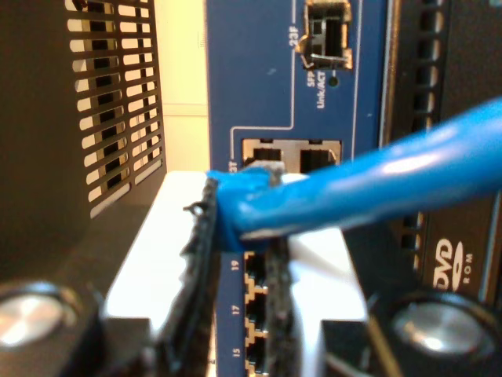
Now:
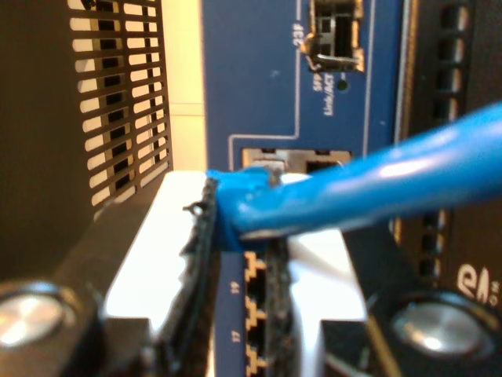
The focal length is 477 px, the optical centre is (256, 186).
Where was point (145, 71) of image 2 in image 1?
[138, 71]
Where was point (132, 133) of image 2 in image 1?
[126, 131]
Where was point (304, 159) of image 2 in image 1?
[299, 147]
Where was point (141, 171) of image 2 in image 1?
[135, 169]
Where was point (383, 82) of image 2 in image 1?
[369, 78]
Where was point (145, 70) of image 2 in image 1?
[138, 70]
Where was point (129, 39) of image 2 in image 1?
[123, 40]
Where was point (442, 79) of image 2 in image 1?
[421, 75]
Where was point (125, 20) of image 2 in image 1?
[120, 21]
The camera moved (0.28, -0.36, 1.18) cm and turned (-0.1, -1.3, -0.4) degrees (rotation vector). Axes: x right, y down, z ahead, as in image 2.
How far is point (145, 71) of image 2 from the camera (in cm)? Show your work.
Same point in image 1: (138, 71)
Lens distortion: small
Without the rotation = (138, 71) rotated by (0.1, 1.3, 0.4) degrees = (150, 70)
Disparity in x = 150 - 145 = 5 px, too small to triangulate
Depth by eye: about 45.9 cm
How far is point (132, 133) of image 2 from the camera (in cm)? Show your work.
Same point in image 1: (126, 131)
Lens distortion: small
Without the rotation = (126, 131) rotated by (0.1, 1.3, 0.4) degrees = (138, 130)
Disparity in x = 138 - 132 = 6 px, too small to triangulate
Depth by eye: about 43.2 cm
